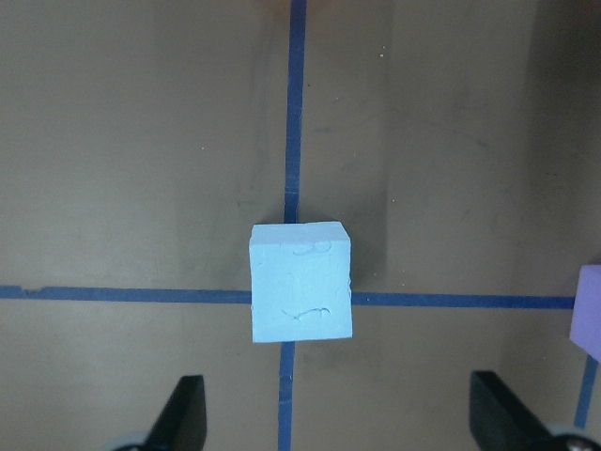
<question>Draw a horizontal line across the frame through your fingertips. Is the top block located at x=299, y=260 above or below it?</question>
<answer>above</answer>
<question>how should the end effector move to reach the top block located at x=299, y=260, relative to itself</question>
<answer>14 mm to the left, 27 mm up and 94 mm forward</answer>
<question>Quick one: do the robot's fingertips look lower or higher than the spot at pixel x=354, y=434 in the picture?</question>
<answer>higher</answer>
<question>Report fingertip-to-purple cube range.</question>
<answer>246 mm</answer>
